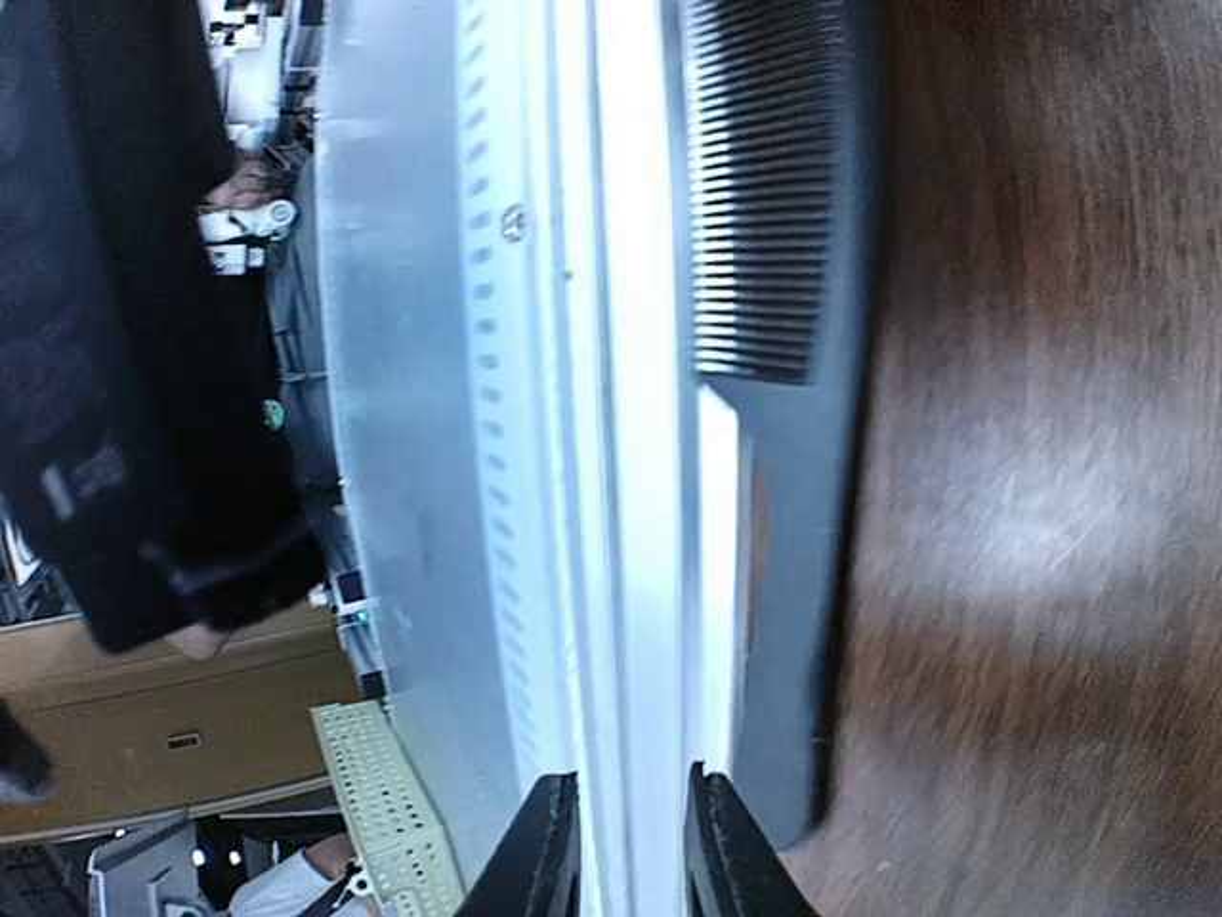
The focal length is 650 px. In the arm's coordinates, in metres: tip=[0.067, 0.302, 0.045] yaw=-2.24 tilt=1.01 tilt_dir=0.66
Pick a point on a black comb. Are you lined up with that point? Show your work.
Black comb: pixel (766, 58)
Going straight down, the gripper lands at: (795, 721)
Gap right in the image ≈ -0.006 m
Gap up in the image ≈ 0.115 m
Image right, in the arm's axes = (cos(yaw), sin(yaw)) = (cos(-2.24), sin(-2.24)) = (-0.620, -0.784)
Image up, in the arm's axes = (-sin(yaw), cos(yaw)) = (0.784, -0.620)
Move = gap right × image right + gap up × image up = -0.006 × (-0.620, -0.784) + 0.115 × (0.784, -0.620) = (0.094, -0.067) m
Target = tip + move = (0.067, 0.302) + (0.094, -0.067) = (0.161, 0.235) m
Length of the move = √(0.094² + (-0.067)²) = 0.115 m
Lined up (within 0.02 m)? 0.115 ≥ 0.02, so no
